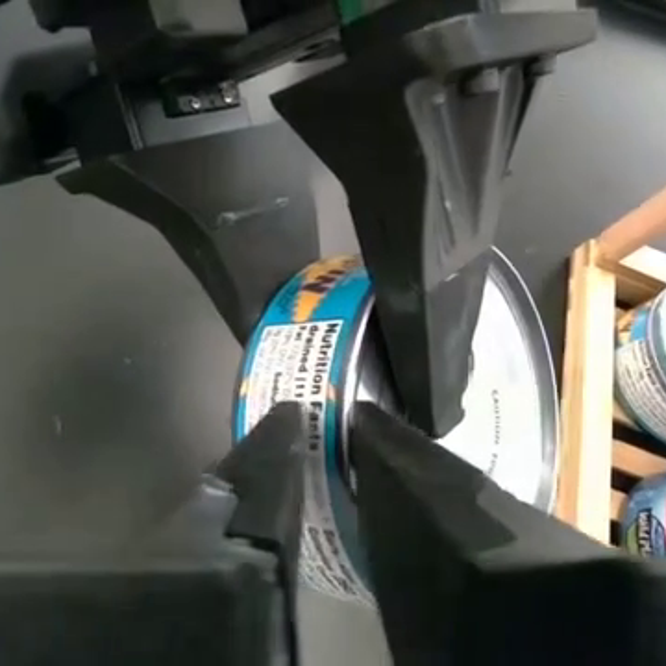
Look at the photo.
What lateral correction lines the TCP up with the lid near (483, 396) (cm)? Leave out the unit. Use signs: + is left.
-4.6

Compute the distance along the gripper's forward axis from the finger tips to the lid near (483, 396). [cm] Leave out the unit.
3.8

